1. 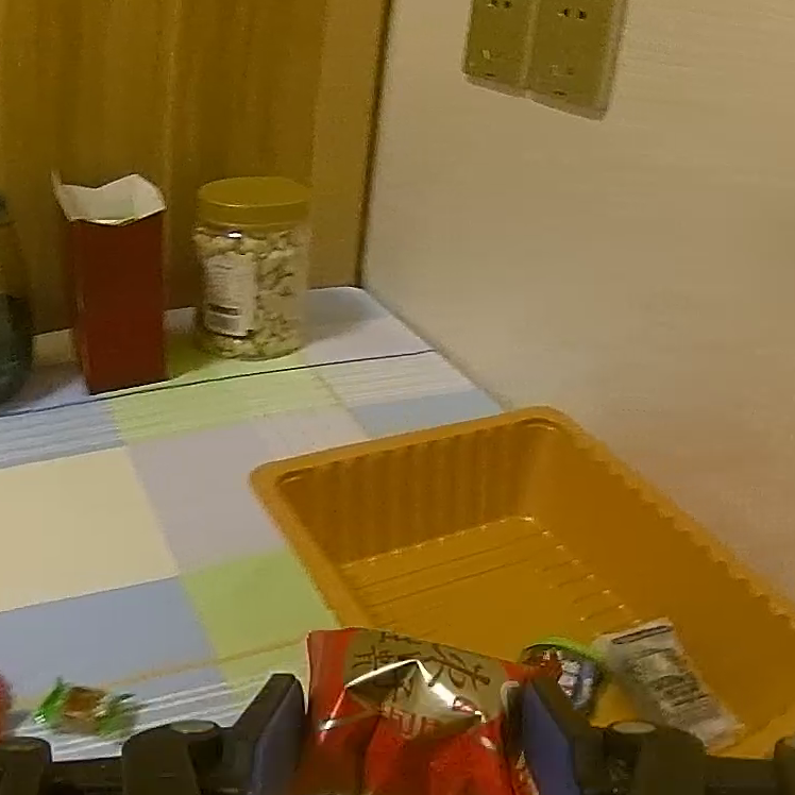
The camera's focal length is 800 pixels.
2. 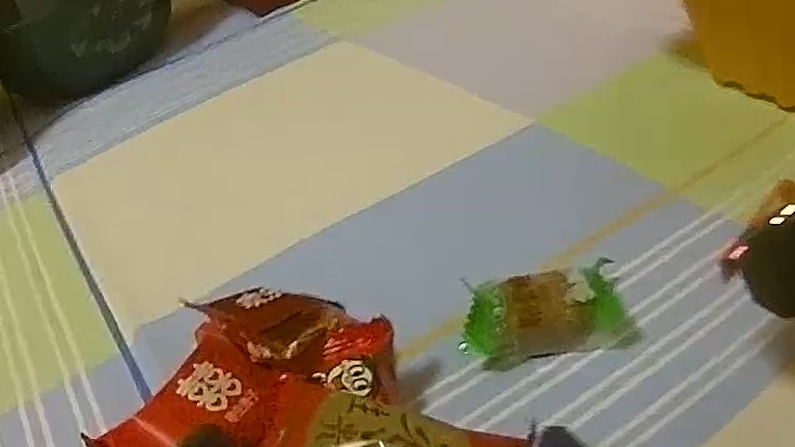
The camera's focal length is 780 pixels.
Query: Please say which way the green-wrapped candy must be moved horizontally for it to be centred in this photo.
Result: Left.
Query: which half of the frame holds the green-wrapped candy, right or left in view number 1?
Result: Left.
